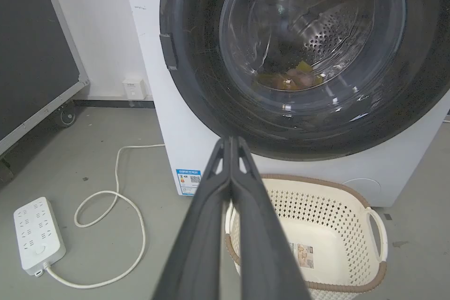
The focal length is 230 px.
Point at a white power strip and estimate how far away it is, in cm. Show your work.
Position in the image: (42, 248)
Edge pixels: (17, 244), (58, 230)
Size in pixels = sqrt((58 - 17)^2 + (244 - 230)^2) = 43 px
Actual size ≈ 10.9 cm
Depth = focal length * actual size / size in pixels = 230 * 10.9 / 43 = 58.3 cm
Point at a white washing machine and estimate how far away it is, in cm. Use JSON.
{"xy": [309, 58], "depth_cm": 44.6}
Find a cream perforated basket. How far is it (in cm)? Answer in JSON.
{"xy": [324, 211], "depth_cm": 59.6}
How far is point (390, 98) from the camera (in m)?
0.400
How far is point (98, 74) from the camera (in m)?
1.116
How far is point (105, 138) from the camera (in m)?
0.998
